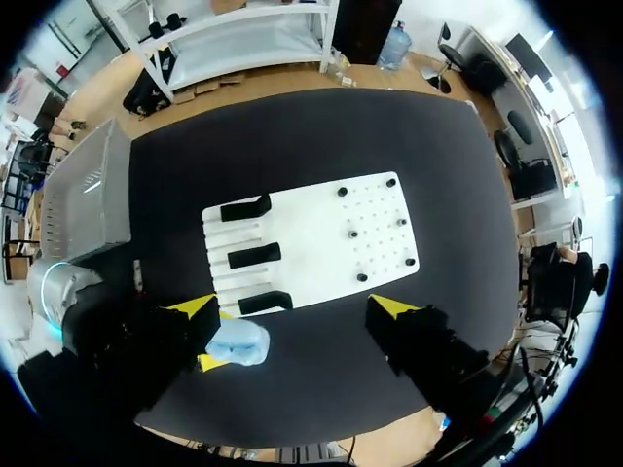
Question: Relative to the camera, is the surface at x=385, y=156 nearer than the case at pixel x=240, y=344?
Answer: Nope

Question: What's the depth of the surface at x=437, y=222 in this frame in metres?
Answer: 0.290 m

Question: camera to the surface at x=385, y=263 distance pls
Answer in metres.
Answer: 0.273 m

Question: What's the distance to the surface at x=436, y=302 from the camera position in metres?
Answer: 0.272 m

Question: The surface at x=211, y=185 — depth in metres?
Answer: 0.282 m

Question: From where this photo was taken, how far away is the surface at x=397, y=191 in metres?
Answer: 0.288 m

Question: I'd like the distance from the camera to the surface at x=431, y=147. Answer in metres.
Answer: 0.310 m

